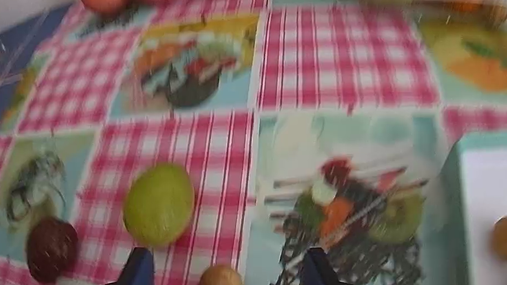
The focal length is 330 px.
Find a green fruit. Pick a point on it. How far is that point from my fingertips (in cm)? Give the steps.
Where the fingertips would meet: at (227, 261), depth ≈ 12.9 cm
Green fruit: at (158, 202), depth ≈ 16.9 cm
Ahead = object depth - fingertip depth = 16.9 - 12.9 = 4.0 cm
Right of the fingertips ≈ -3.5 cm
Down from the fingertips ≈ -2.0 cm
Total distance = √(ahead² + right² + down²) = √(4.0² + (-3.5)² + (-2.0)²) = 5.7 cm
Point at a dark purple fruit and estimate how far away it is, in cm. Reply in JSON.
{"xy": [53, 241], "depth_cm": 18.3}
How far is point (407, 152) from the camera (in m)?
0.173
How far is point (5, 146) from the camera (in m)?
0.287
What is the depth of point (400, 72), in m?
0.196
